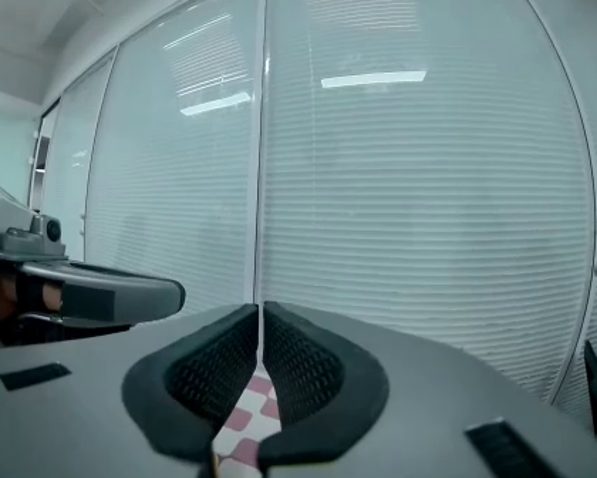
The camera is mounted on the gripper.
Measure the straight-line distance from the spot at (307,161) to the spot at (427,209). Answer in mm.
Answer:
344 millimetres
I need to know: is the spot at (307,161) over 400 millimetres from the camera?
Answer:
yes
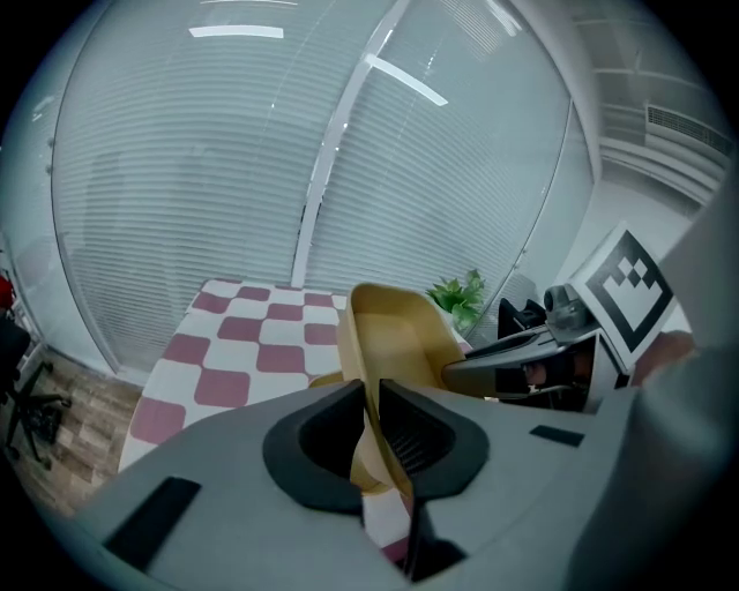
Measure the straight-line distance from the spot at (307,381) to the spot at (273,209). Answer in mm.
Answer:
418 millimetres
I need to know: is the spot at (307,381) over 200 millimetres from the camera?
Answer:
yes
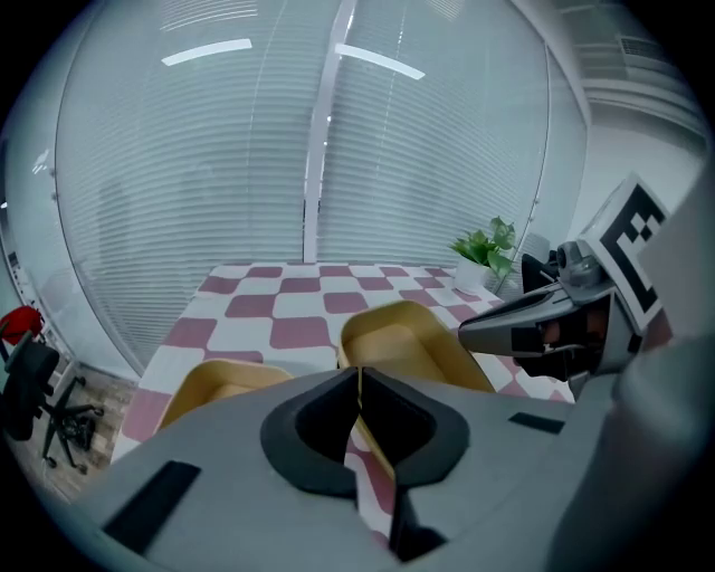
Measure the straight-line distance from the spot at (201,288) to the spot at (237,228). Answer in mm.
Answer:
193 millimetres
I need to know: is the spot at (446,343) over 70 millimetres from the camera?
Answer:
yes
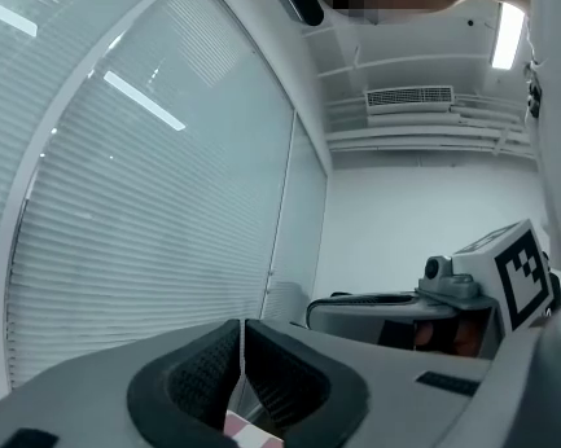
Measure the straight-line distance from the spot at (211,88) to the spot at (122,188). Answer in mm.
Answer:
535 millimetres
I need to know: is the spot at (122,188) over 300 millimetres from the camera?
Answer:
yes
